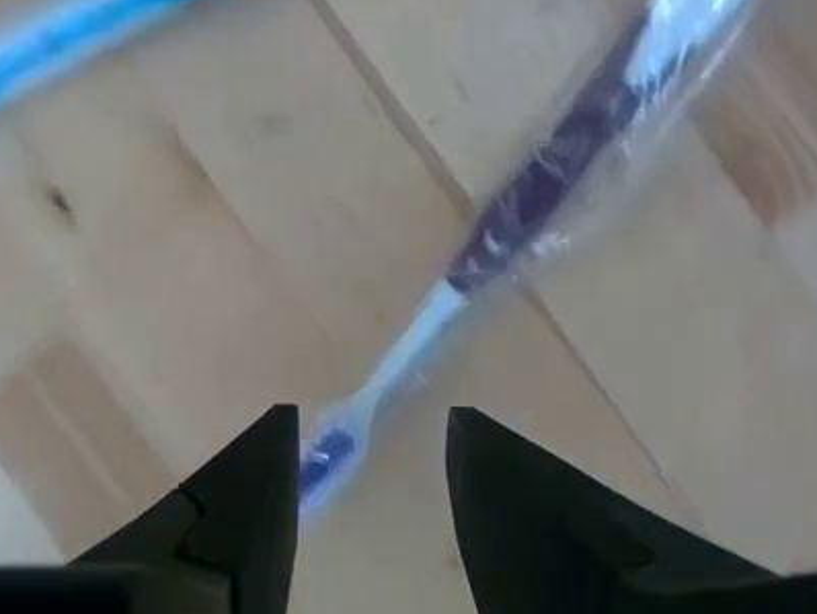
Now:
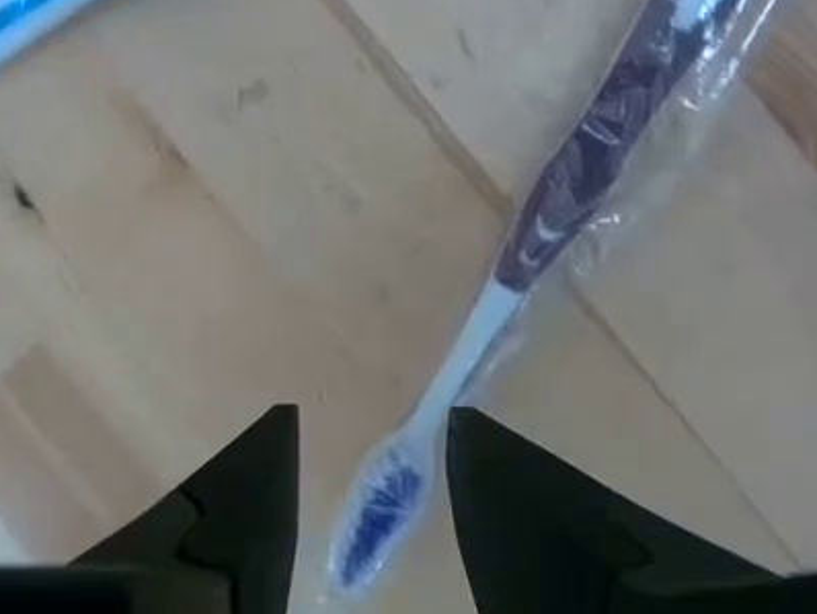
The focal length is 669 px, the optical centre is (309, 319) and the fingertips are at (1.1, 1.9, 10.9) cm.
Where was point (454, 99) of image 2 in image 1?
[447, 136]
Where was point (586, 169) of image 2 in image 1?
[531, 196]
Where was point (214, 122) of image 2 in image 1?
[238, 146]
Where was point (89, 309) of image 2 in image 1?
[110, 302]
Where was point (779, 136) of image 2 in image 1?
[727, 185]
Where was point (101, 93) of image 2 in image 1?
[138, 114]
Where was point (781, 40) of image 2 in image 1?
[736, 105]
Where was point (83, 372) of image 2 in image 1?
[100, 359]
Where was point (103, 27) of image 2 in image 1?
[143, 57]
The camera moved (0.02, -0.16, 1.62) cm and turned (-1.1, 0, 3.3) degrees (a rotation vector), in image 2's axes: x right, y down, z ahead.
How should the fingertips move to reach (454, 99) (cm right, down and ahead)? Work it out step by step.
In image 1: (447, 136)
Lens distortion: small
Without the rotation = (447, 136) rotated by (1.1, 0, -3.3) degrees = (437, 114)
Disparity in x = 437 - 454 = -17 px
Pixels from centre = 437 - 309 = 128 px
Depth = (focal length × move right - pixels from centre × move ahead) / disparity = (669 × 0.02 - 128 × 1.62) / (-17) = (13.38 - 207.36) / (-17) = -193.98 / (-17) = 11.4 cm
Right of the camera = (x - centre x) × depth / focal length = (454 - 309) × 11.4 / 669 = 2.5 cm
Down from the camera = (y - centre y) × depth / focal length = (99 - 319) × 11.4 / 669 = -3.7 cm
Offset = (right, down, depth) - fingertips = (2.5, -3.7, 11.4) - (1.1, 1.9, 10.9) = (1.4, -5.6, 0.5) cm
Between the fingers? no
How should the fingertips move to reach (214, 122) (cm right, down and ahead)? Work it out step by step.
In image 1: (238, 146)
Lens distortion: small
Without the rotation = (238, 146) rotated by (1.1, 0, -3.3) degrees = (227, 137)
Disparity in y = 137 - 122 = 15 px
Pixels from centre = 137 - 319 = -182 px
Depth = (focal length × move down - pixels from centre × move ahead) / disparity = (669 × (-0.16) - (-182) × 1.62) / 15 = (-107.04 - (-294.84)) / 15 = 187.8 / 15 = 12.5 cm
Right of the camera = (x - centre x) × depth / focal length = (214 - 309) × 12.5 / 669 = -1.8 cm
Down from the camera = (y - centre y) × depth / focal length = (122 - 319) × 12.5 / 669 = -3.7 cm
Offset = (right, down, depth) - fingertips = (-1.8, -3.7, 12.5) - (1.1, 1.9, 10.9) = (-2.9, -5.6, 1.6) cm
Between the fingers? no
